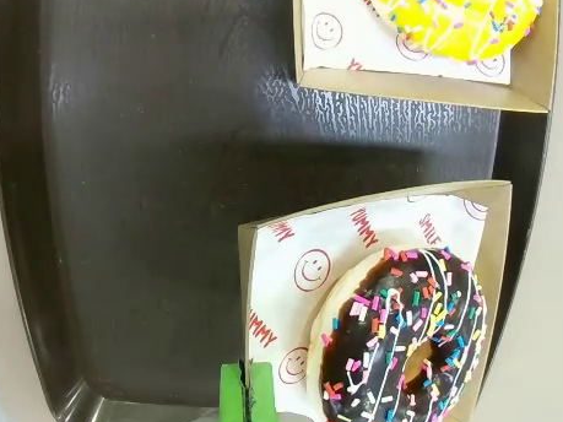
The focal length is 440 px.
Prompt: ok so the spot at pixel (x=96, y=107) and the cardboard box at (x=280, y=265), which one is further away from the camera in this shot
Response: the spot at pixel (x=96, y=107)

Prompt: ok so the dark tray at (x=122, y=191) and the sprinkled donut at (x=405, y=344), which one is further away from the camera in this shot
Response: the dark tray

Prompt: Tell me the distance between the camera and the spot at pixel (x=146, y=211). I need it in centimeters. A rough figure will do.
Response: 24 cm

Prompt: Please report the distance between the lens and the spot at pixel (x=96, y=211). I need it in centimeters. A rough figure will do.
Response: 23 cm

